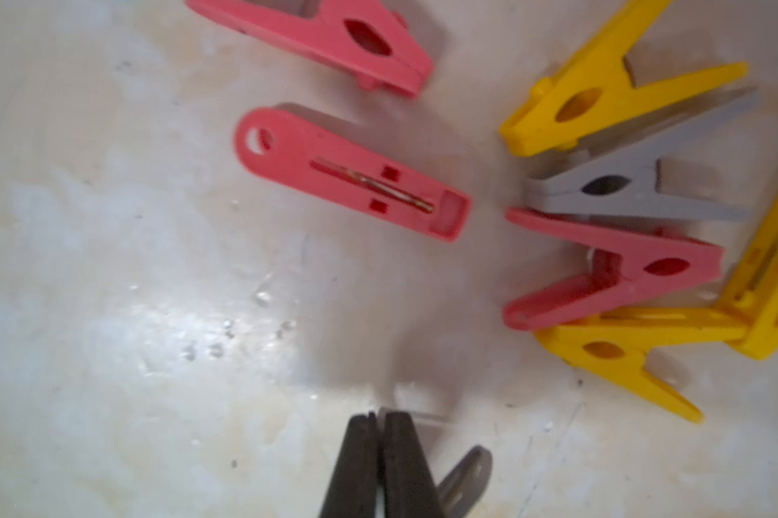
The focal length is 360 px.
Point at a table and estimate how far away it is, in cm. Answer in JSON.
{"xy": [81, 310], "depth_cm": 10.6}
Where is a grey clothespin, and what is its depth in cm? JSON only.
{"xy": [466, 479], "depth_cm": 11.6}
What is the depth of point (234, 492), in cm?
12.1
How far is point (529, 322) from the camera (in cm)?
9.7
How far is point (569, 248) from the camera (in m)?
0.10
